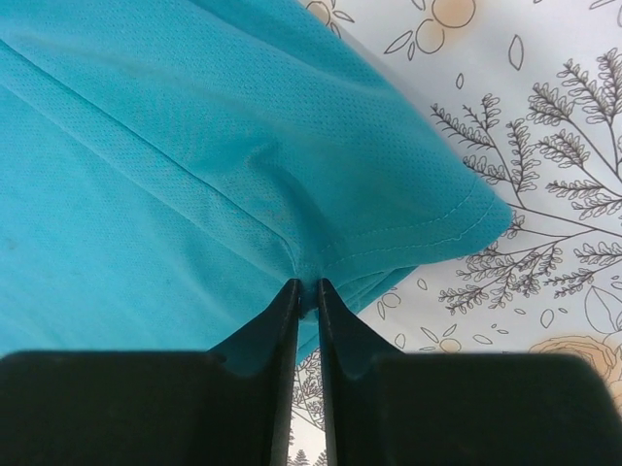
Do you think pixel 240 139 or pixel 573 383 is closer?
pixel 573 383

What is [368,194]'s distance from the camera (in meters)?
0.137

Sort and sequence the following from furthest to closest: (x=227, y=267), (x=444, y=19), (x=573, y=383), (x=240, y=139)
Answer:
1. (x=227, y=267)
2. (x=240, y=139)
3. (x=444, y=19)
4. (x=573, y=383)

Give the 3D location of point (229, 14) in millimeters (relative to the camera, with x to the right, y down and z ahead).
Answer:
(-27, -74, 124)

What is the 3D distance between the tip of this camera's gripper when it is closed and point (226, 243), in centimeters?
4.2

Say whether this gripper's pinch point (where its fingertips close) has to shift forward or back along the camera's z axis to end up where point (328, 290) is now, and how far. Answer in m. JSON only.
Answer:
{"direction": "back", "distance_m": 0.020}

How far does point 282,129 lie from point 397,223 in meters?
0.053

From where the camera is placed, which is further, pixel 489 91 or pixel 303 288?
pixel 303 288

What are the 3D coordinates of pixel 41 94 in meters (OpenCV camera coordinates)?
(-0.108, -0.057, 0.151)

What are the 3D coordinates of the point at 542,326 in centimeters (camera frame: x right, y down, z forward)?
(9.9, 3.8, 16.2)

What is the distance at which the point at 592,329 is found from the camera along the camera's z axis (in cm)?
15.8

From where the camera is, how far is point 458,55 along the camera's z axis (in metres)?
0.121

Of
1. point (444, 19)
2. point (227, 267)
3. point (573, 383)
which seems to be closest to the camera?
point (573, 383)

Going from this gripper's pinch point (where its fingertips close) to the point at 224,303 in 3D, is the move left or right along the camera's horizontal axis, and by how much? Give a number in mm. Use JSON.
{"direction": "left", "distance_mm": 41}

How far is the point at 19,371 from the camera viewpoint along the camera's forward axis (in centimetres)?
3.3

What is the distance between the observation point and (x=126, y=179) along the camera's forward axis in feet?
0.543

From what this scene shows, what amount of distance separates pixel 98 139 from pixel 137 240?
0.050 meters

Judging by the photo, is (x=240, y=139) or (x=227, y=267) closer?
(x=240, y=139)

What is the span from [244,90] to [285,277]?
7.7 centimetres

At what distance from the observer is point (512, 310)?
0.161 meters

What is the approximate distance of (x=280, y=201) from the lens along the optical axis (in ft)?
0.474

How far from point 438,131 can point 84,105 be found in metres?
0.136

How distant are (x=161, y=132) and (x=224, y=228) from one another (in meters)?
0.044

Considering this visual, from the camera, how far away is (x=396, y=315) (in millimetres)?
175

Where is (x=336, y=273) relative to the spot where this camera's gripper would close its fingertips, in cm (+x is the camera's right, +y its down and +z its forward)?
(1.1, -0.5, 0.3)

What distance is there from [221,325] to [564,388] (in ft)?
0.592

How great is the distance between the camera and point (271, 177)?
14.2 centimetres
